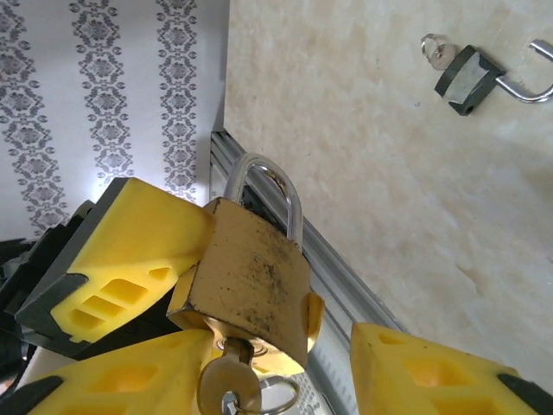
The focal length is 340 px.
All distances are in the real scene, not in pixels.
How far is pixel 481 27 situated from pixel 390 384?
0.738 feet

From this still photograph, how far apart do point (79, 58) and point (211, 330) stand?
647mm

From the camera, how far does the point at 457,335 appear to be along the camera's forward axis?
249 mm

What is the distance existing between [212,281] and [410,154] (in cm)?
22.3

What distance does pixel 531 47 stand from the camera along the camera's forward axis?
18.1 centimetres

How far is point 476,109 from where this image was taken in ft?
0.699

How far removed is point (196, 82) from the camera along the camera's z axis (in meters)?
0.675

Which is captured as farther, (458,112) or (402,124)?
(402,124)

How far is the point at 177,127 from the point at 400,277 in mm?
567

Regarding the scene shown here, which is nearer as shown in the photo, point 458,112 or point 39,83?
point 458,112

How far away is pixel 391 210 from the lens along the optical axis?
0.292 meters

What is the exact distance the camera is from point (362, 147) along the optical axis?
31.5 cm

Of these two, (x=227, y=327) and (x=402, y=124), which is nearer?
(x=227, y=327)

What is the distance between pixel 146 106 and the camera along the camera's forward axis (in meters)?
0.658

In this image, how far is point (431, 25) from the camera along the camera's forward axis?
0.234m

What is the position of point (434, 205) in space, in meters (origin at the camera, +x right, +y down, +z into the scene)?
(0.117, -0.004, 0.252)

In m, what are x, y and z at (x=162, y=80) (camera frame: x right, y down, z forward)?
(-0.219, -0.249, 0.646)
